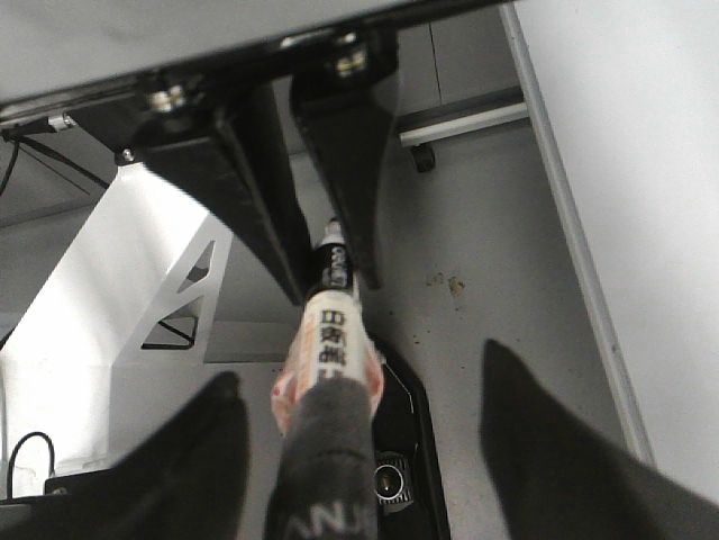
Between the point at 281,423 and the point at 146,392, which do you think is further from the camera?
the point at 146,392

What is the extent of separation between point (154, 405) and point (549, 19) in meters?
0.479

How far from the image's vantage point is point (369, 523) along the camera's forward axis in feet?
0.314

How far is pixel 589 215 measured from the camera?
1.356ft

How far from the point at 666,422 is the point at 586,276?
111 millimetres

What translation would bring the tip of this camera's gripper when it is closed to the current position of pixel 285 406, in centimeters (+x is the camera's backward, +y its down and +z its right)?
(-1.1, 0.2, -1.9)

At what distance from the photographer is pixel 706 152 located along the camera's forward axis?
32.4 cm

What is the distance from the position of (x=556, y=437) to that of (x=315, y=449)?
4.4 centimetres

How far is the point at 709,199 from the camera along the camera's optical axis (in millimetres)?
322

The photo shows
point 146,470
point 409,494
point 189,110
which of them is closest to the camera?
point 146,470

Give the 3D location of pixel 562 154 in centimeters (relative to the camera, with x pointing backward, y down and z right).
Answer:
(-44.3, -8.1, 16.4)

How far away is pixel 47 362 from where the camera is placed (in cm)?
50.4

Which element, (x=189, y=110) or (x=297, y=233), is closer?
(x=189, y=110)

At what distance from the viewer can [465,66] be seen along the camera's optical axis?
1030mm

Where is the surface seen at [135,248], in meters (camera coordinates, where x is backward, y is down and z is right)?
(-0.453, -0.007, -0.180)

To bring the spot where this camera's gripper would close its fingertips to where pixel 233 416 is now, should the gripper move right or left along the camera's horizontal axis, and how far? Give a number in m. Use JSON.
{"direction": "left", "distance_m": 0.024}

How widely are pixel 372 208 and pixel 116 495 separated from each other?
0.095 metres

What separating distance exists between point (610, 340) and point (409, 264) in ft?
2.520

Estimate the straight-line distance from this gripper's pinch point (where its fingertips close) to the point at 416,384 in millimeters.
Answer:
946

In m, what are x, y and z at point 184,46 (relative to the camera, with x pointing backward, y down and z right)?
(-0.105, -0.040, -0.032)

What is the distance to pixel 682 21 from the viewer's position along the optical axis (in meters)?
0.338

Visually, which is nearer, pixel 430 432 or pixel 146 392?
pixel 146 392

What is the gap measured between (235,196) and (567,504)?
0.102 m

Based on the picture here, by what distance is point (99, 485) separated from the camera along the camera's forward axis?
0.239 feet

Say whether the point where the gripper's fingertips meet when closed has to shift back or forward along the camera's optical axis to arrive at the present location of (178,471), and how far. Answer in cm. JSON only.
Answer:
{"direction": "back", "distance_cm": 4.0}

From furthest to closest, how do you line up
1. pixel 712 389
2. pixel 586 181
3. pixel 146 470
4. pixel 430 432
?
pixel 430 432 → pixel 586 181 → pixel 712 389 → pixel 146 470

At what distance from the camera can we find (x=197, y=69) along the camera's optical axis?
12.1 centimetres
